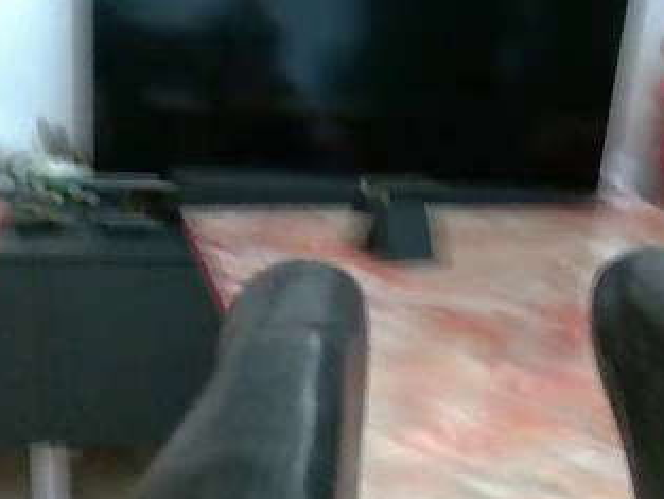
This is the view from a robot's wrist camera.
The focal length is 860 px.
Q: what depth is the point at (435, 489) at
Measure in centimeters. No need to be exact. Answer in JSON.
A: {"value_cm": 43}
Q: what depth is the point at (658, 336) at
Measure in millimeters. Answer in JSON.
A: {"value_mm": 80}
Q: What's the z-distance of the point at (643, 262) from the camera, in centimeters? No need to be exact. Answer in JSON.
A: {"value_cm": 9}
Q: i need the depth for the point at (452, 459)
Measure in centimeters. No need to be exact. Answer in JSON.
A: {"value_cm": 47}
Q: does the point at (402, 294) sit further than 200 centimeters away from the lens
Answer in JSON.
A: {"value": false}
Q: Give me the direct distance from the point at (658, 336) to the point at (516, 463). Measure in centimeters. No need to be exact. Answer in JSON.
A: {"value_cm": 41}
